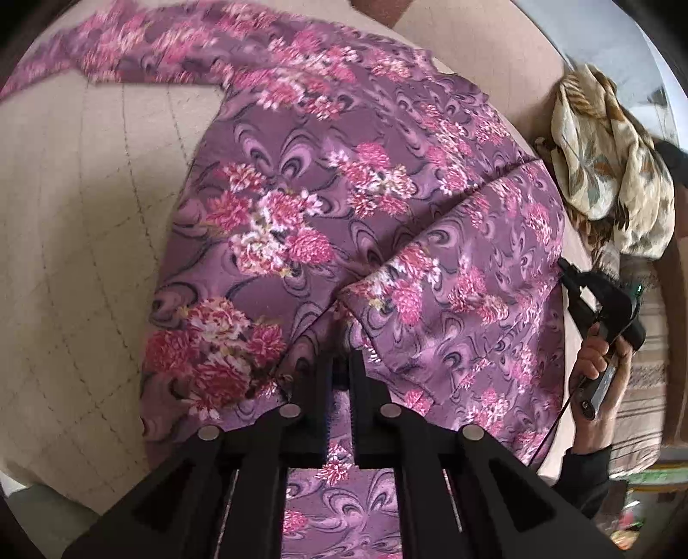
Q: Let me know the depth of the surface at (x=238, y=122).
[1] 0.120 m [2] 0.058 m [3] 0.248 m
A: 1
Q: Looking at this photo, what's the depth of the surface at (x=333, y=81)?
[1] 0.108 m [2] 0.159 m
A: 2
Q: Looking at this photo, what's the depth of the surface at (x=509, y=335)?
[1] 0.200 m [2] 0.140 m
A: 1
Q: depth of the surface at (x=124, y=238)
[1] 0.066 m [2] 0.044 m [3] 0.154 m [4] 0.101 m
A: 4
Q: The surface at (x=316, y=446) is how far from the camera?
[1] 0.032 m [2] 0.065 m
A: 2
Q: Depth check: which is nearer the camera, the surface at (x=250, y=114) or the surface at (x=446, y=348)?
[1] the surface at (x=250, y=114) [2] the surface at (x=446, y=348)
A: 1
